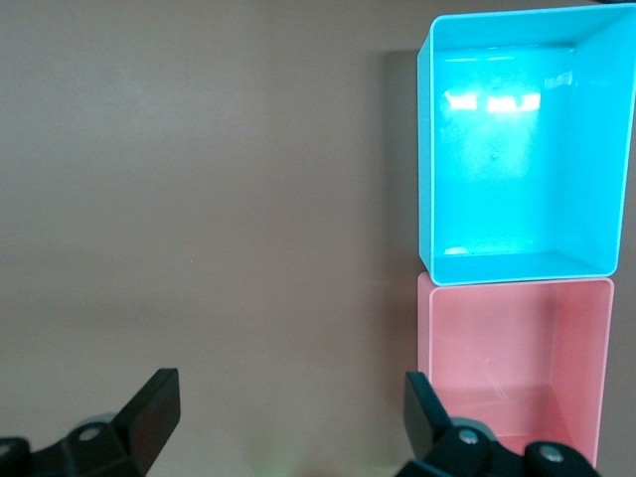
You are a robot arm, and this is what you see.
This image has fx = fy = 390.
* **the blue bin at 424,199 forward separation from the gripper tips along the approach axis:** 36.8 cm
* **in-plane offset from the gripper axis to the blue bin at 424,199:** 15.6 cm to the right, 7.3 cm up
